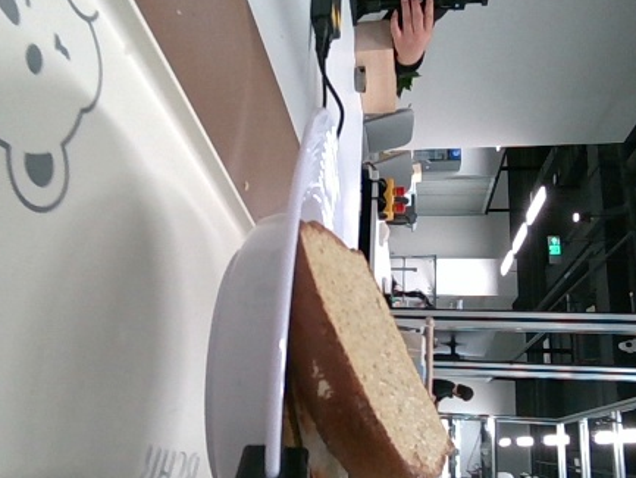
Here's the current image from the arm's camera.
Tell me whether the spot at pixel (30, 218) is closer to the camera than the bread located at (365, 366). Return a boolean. False
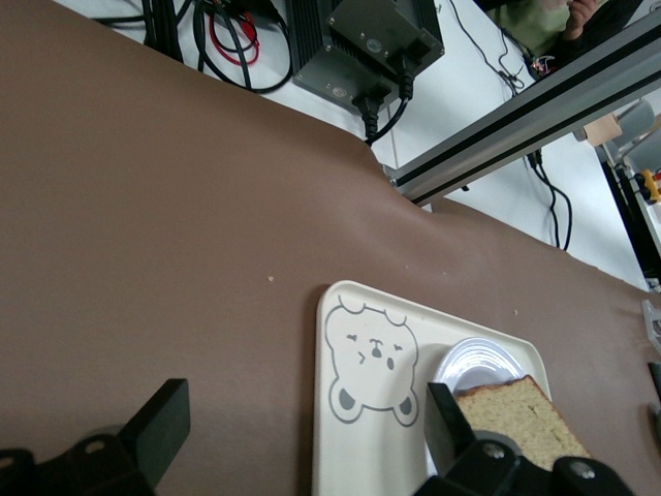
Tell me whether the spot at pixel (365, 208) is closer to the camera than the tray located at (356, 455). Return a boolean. False
